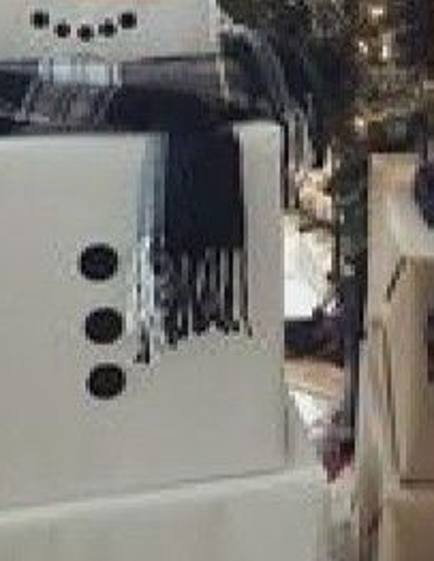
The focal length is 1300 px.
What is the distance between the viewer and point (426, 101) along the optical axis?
72.4 inches

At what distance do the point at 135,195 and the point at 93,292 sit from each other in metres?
0.11

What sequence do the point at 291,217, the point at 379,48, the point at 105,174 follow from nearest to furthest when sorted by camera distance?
the point at 105,174 → the point at 379,48 → the point at 291,217

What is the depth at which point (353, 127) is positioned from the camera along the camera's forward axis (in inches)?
74.4

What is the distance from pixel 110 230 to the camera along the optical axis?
4.32ft

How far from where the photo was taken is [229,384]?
141 centimetres

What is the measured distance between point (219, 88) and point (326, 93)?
54cm

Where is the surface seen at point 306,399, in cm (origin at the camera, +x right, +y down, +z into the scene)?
(15, 20, 223)

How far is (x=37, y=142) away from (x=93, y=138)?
5 centimetres

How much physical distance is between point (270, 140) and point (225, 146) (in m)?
0.05

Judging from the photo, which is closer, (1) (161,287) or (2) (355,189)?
(1) (161,287)

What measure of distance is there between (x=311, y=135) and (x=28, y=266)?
0.38 m

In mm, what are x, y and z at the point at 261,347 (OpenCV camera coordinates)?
(48, 71, 1399)

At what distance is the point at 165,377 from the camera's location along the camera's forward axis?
1391 millimetres

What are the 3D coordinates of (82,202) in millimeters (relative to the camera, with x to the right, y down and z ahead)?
(-132, -78, 1299)

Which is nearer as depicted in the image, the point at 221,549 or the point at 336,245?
the point at 221,549

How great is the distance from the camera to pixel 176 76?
4.31ft

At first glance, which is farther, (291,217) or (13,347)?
(291,217)

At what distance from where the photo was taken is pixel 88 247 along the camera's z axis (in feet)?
4.33

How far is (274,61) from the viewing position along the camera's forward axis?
4.81 feet

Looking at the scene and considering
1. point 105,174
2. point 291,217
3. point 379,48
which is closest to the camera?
point 105,174

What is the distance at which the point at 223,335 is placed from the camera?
1.38 metres

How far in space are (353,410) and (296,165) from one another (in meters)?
0.69
